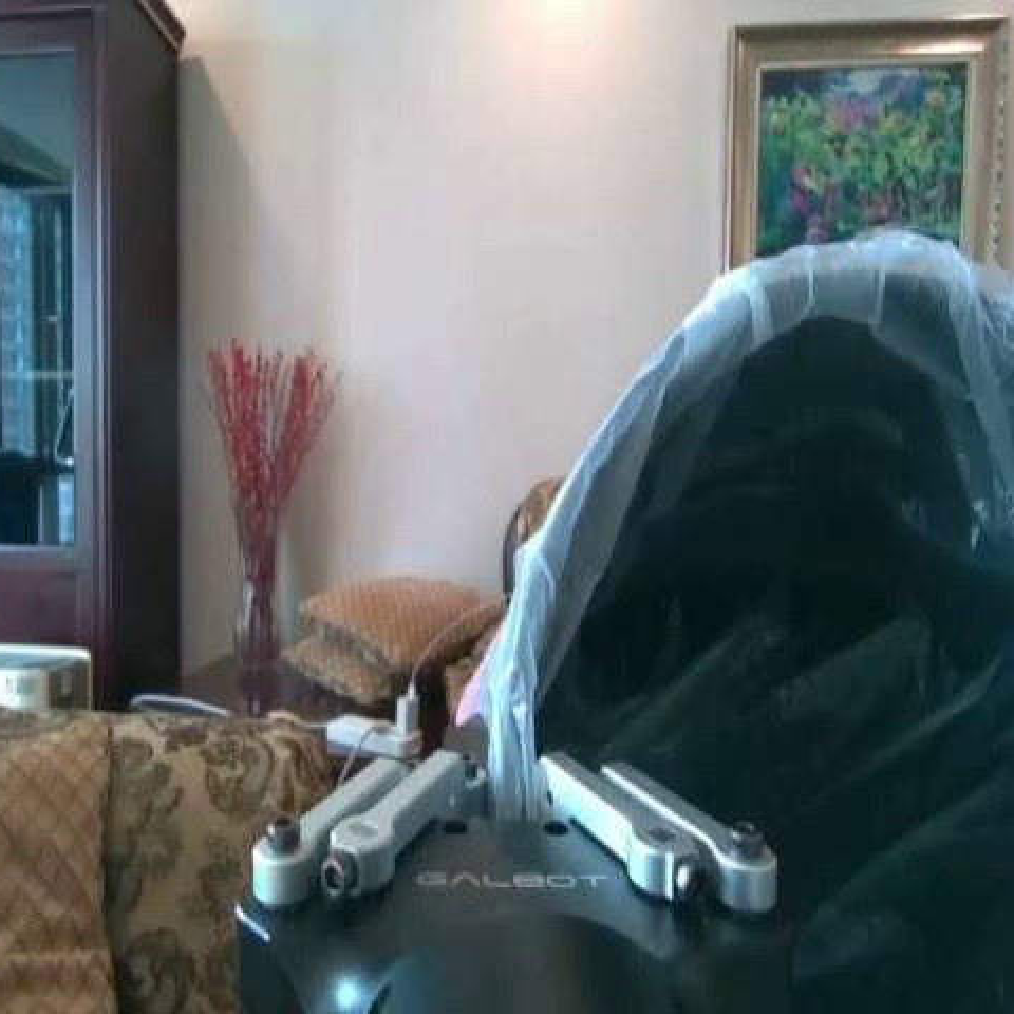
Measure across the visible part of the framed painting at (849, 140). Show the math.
Physical size ≈ 78.0 cm
Edge pixels: (729, 143), (1002, 138)
Size in pixels = √((1002 − 729)² + (143 − 138)²) = 273 px
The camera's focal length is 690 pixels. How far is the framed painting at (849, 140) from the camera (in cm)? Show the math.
Depth = focal length × physical size ÷ size in pixels = 690 × 78.0 ÷ 273 = 197.1 cm
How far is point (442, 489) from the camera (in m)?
2.222
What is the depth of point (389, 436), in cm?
224.3
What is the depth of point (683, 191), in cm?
215.0
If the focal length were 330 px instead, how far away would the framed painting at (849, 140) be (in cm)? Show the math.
Depth = focal length × physical size ÷ size in pixels = 330 × 78.0 ÷ 273 = 94.3 cm
